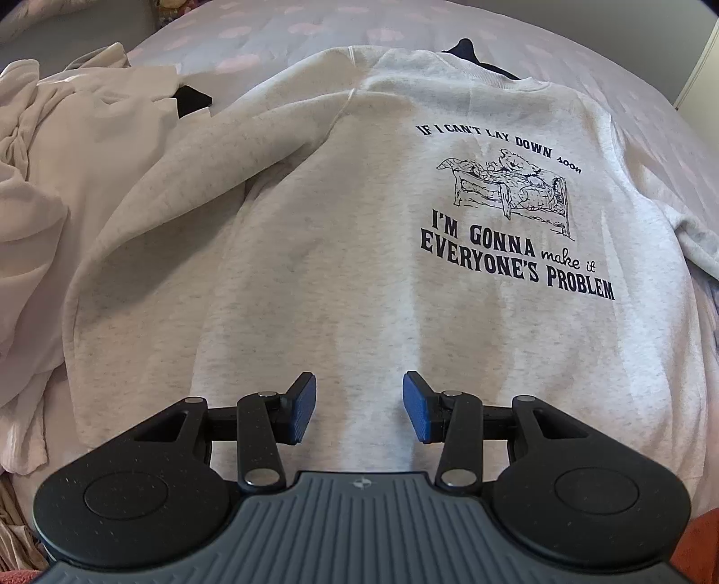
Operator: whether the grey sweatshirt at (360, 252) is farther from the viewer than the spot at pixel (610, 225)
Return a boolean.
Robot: false
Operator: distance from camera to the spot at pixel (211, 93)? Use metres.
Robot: about 0.336 metres
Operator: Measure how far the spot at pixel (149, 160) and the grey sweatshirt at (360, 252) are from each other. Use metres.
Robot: about 0.196 metres
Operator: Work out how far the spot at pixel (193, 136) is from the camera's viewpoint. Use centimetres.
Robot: about 21.9 centimetres
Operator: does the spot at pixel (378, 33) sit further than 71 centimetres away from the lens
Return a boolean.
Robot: false
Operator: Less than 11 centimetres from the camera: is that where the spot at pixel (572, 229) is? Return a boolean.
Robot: false
